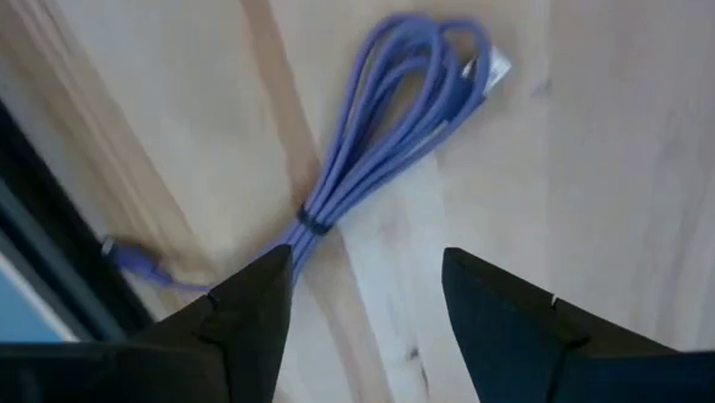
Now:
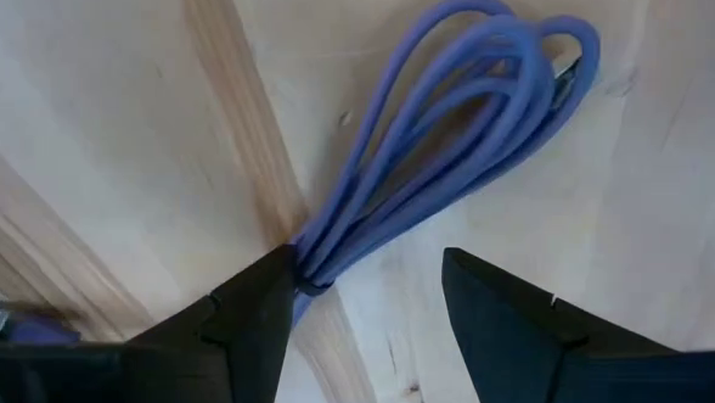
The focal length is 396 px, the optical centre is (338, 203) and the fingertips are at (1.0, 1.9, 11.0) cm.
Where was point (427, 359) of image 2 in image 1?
[423, 323]
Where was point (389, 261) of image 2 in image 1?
[386, 225]
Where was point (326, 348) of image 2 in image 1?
[336, 300]
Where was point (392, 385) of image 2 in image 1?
[394, 347]
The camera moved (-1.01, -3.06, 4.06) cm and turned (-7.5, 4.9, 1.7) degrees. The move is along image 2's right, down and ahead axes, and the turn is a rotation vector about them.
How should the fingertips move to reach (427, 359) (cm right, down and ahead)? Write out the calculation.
Match in image 1: (423, 323)
Lens distortion: small
Corrected for the turn = (423, 323) rotated by (7.5, -4.9, -1.7) degrees = (389, 265)
Parallax in y = 265 - 359 = -94 px
Pixels from centre = 265 - 203 = 62 px
Depth = (focal length * move down - pixels from centre * move ahead) / parallax = (396 * (-3.06) - 62 * 4.06) / (-94) = (-1211.76 - 251.72) / (-94) = -1463.48 / (-94) = 15.6 cm
Right of the camera = (x - centre x) * depth / focal length = (427 - 338) * 15.6 / 396 = 3.5 cm
Down from the camera = (y - centre y) * depth / focal length = (359 - 203) * 15.6 / 396 = 6.1 cm
From the fingertips = (right, down, depth) - fingertips = (3.5, 6.1, 15.6) - (1.0, 1.9, 11.0) = (2.5, 4.2, 4.6) cm
Between the fingers? no
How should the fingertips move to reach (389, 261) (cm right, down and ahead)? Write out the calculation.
Match in image 1: (386, 225)
Lens distortion: small
Corrected for the turn = (386, 225) rotated by (7.5, -4.9, -1.7) degrees = (352, 172)
Parallax in y = 172 - 261 = -89 px
Pixels from centre = 172 - 203 = -31 px
Depth = (focal length * move down - pixels from centre * move ahead) / parallax = (396 * (-3.06) - (-31) * 4.06) / (-89) = (-1211.76 - (-125.86)) / (-89) = -1085.9 / (-89) = 12.2 cm
Right of the camera = (x - centre x) * depth / focal length = (389 - 338) * 12.2 / 396 = 1.6 cm
Down from the camera = (y - centre y) * depth / focal length = (261 - 203) * 12.2 / 396 = 1.8 cm
From the fingertips = (right, down, depth) - fingertips = (1.6, 1.8, 12.2) - (1.0, 1.9, 11.0) = (0.6, -0.1, 1.2) cm
Between the fingers? maybe
